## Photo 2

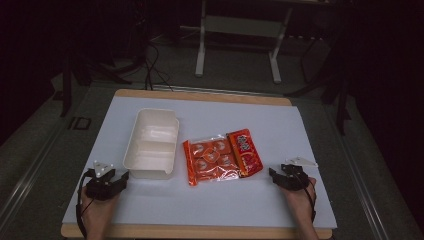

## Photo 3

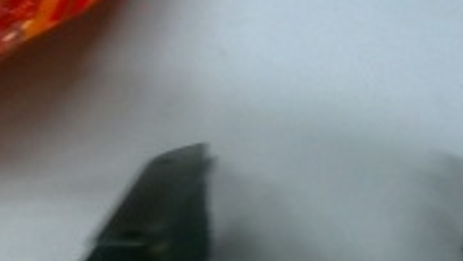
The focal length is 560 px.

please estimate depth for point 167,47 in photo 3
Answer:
0.151 meters
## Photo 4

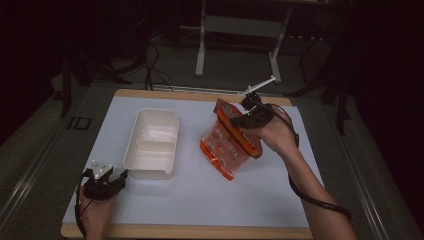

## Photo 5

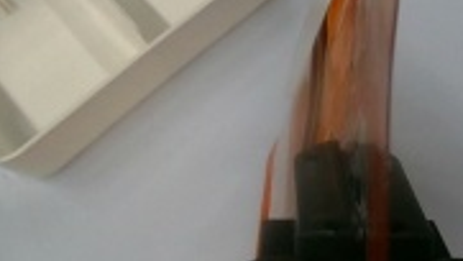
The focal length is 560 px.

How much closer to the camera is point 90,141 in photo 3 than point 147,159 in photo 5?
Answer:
0.205 meters
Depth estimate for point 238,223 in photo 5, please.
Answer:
0.319 meters
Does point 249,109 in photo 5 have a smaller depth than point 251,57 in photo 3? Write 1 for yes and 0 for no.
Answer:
0
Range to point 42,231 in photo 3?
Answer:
0.129 meters
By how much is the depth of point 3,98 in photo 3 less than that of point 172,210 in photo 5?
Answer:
0.181 meters
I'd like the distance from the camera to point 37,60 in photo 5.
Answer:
0.386 meters
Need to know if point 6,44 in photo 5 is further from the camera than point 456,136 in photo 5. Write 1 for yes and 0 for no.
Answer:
1
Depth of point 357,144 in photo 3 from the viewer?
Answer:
0.132 meters
